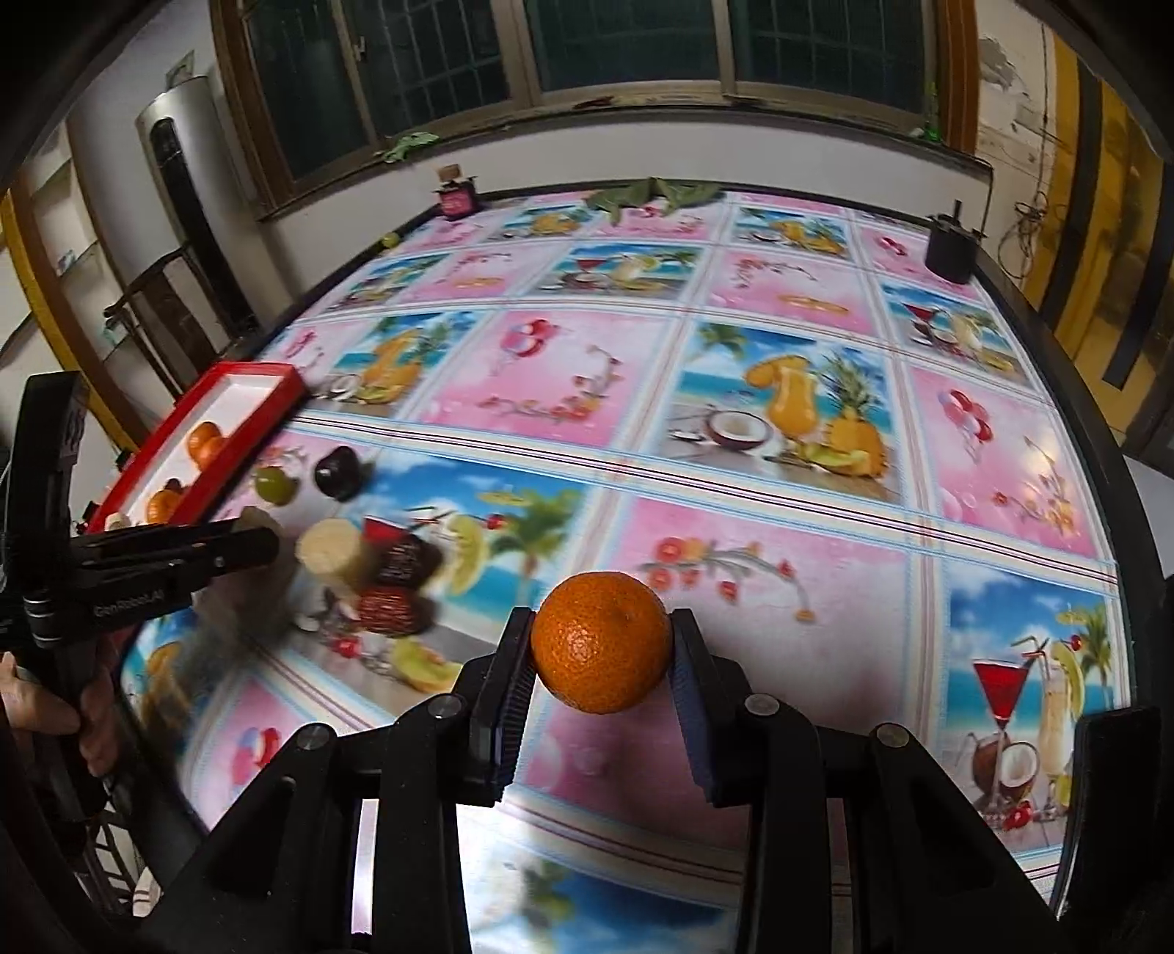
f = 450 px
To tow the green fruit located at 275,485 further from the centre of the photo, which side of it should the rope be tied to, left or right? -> left
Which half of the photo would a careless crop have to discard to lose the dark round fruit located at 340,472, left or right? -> left
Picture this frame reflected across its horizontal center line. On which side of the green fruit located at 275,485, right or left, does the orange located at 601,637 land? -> right
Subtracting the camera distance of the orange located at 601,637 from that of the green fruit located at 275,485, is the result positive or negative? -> positive
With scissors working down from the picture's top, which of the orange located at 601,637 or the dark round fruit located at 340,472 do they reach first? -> the dark round fruit
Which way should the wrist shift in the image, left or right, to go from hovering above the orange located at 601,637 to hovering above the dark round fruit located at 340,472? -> left
